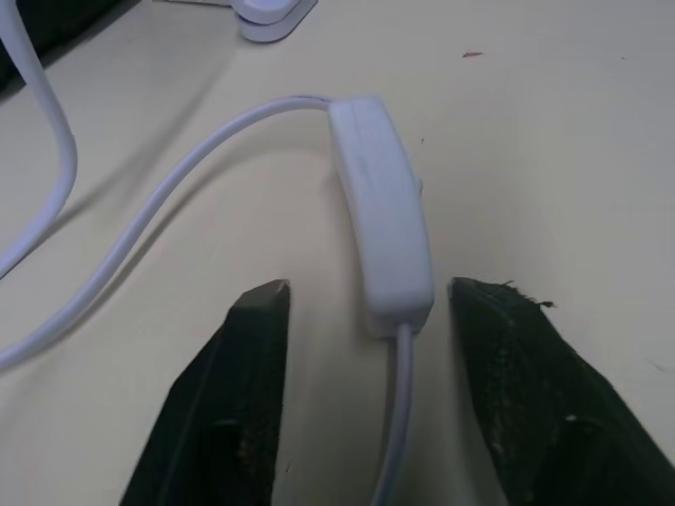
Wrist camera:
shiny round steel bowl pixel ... not in frame
small white switch position in the image ... (x=382, y=226)
